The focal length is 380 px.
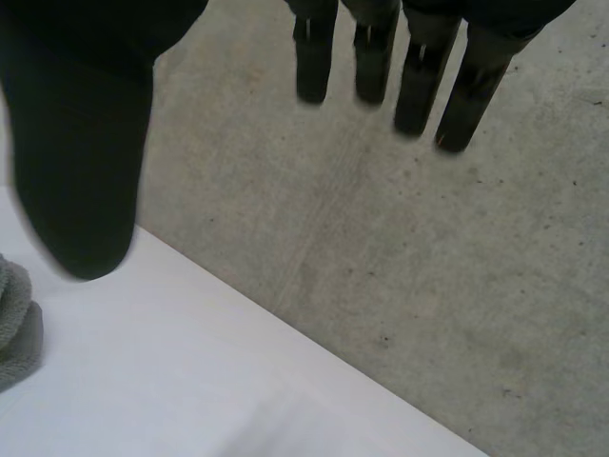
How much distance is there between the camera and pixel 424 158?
0.644 metres

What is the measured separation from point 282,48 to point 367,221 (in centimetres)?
38.3

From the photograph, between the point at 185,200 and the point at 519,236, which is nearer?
the point at 519,236

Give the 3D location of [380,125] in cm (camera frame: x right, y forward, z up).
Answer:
(14.1, 67.1, 17.9)

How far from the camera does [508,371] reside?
0.596 meters

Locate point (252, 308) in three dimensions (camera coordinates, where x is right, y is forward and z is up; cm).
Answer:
(-9.3, 72.0, -16.0)

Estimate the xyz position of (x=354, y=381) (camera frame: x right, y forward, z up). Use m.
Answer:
(0.091, 0.636, -0.265)

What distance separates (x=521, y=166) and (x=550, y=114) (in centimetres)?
8.8

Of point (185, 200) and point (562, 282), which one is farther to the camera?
point (185, 200)

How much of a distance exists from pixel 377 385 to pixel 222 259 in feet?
1.270

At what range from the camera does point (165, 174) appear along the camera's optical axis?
32.98 inches

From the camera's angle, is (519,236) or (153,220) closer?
(519,236)

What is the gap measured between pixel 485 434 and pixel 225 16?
92.7cm

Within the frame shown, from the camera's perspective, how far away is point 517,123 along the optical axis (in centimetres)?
59.5

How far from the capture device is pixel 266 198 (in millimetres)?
748

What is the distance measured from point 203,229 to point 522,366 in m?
0.637

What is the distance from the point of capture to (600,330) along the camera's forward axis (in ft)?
1.819

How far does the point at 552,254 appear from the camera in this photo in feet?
1.895

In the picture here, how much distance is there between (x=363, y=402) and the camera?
0.585 m

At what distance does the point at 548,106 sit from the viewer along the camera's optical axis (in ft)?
1.905

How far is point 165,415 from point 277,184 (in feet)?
1.509
